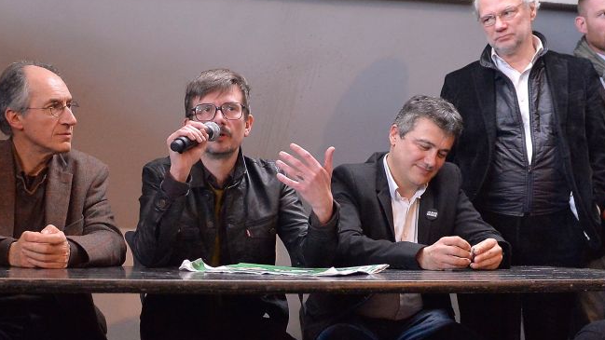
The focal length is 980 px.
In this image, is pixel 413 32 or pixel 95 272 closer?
pixel 95 272

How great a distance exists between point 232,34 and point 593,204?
5.30ft

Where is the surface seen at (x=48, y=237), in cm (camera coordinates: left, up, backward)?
(65, -17, -246)

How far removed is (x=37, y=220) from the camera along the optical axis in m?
2.85

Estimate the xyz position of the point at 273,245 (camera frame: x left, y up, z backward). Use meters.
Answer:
(0.09, -0.24, -3.09)

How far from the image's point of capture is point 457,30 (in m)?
4.46

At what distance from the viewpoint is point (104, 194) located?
298 cm

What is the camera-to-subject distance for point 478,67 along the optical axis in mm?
3775

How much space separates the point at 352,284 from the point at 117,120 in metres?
2.16

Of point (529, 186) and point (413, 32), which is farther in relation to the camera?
point (413, 32)

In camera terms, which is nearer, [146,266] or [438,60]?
[146,266]

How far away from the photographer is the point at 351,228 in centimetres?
310

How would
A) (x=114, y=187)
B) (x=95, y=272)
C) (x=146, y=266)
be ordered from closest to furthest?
(x=95, y=272)
(x=146, y=266)
(x=114, y=187)

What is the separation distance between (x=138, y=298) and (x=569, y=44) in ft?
7.46

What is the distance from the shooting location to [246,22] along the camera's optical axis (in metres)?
4.19

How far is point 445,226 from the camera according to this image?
3267 mm

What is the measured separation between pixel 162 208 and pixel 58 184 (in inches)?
14.0

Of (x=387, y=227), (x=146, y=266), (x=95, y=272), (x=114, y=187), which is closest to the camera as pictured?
(x=95, y=272)

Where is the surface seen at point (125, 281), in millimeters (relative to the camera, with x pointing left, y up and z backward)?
(360, -227, -1955)

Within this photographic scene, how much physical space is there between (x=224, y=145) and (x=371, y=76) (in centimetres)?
157

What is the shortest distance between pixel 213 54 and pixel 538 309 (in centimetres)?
168

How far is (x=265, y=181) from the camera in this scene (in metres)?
3.05

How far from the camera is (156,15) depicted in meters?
4.08
